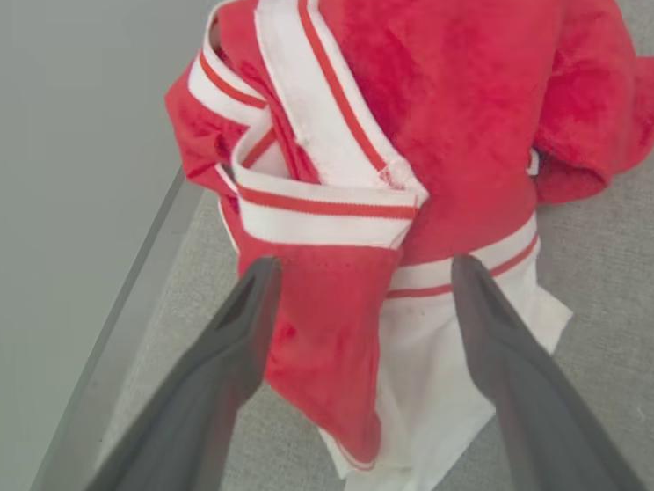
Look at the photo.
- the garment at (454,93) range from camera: 5 in
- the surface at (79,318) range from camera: 20 in
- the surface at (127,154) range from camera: 20 in
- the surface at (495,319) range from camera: 3 in
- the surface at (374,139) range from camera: 5 in
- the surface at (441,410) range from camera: 6 in
